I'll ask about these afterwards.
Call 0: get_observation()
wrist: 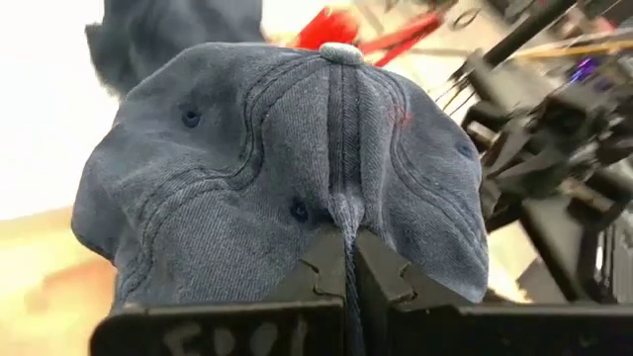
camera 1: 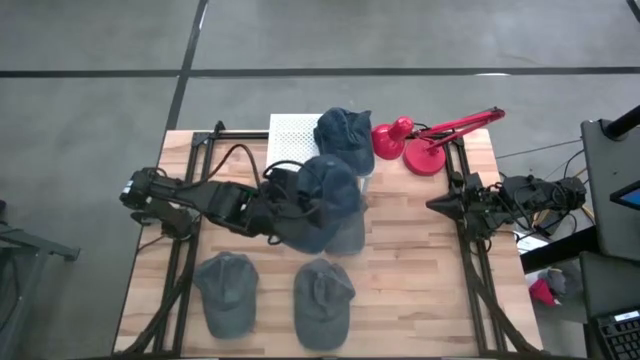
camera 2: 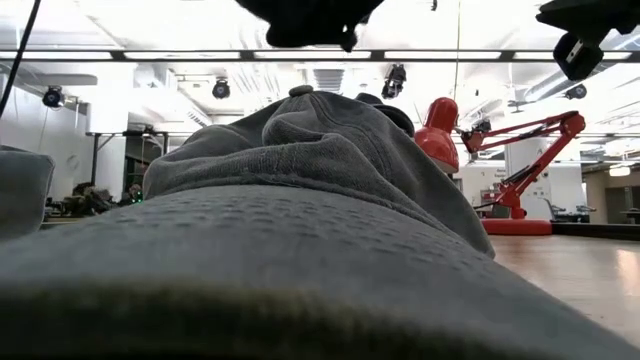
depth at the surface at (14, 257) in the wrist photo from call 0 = 34cm.
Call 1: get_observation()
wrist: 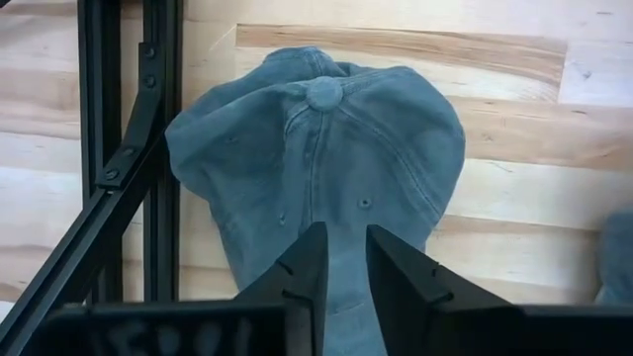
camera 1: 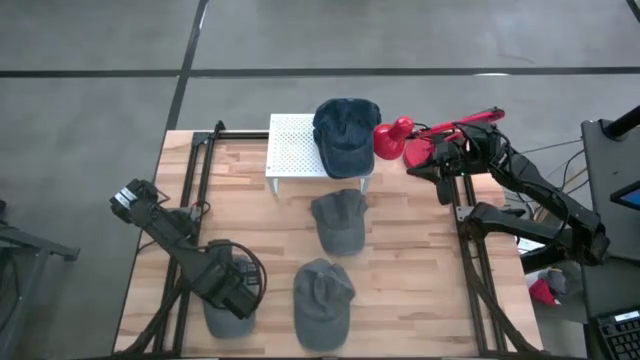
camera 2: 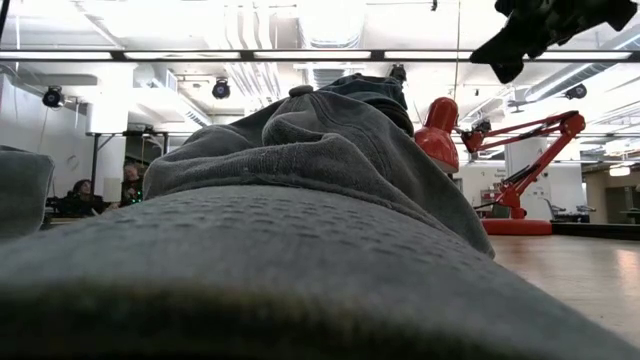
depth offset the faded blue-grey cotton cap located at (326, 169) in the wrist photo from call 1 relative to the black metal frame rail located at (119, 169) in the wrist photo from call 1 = -4cm.
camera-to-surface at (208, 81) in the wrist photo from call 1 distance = 27cm.
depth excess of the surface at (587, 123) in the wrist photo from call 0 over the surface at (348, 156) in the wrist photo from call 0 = 25cm.
